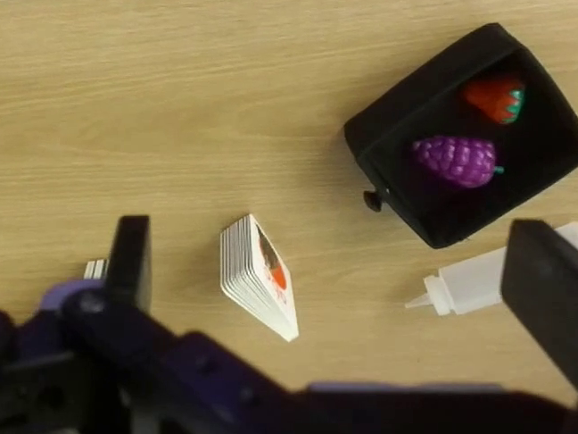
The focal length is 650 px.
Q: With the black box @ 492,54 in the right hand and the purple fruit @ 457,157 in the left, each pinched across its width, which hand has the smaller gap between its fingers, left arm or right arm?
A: left arm
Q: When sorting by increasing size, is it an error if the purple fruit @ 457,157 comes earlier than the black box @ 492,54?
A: no
